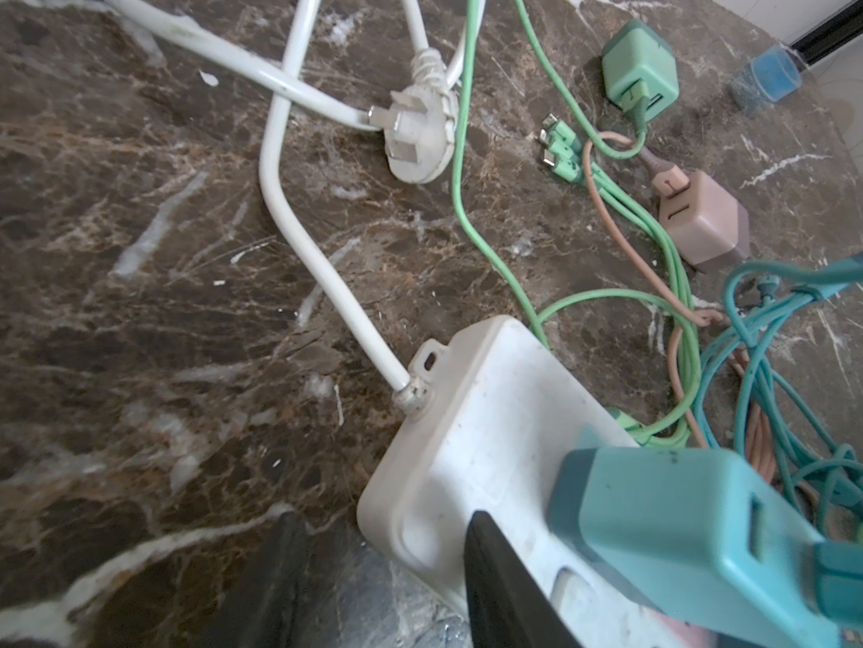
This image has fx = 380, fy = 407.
Operator: In a left-right flipped copy of this picture, which side would the green charger plug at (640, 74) be on relative to the white power strip, left or right?
Robot: left
Operator: With focus locked on the white power strip, does the green charger plug sit behind the focus or in front of the focus?
Robot: behind the focus
Operator: If depth is the z coordinate along the optical axis, pointing away from the lens, is the depth of the white power strip lower than that of the green charger plug?
Robot: yes
Operator: To carry the green charger plug over to the white power strip, should the arm head toward the right side of the frame?
Robot: no
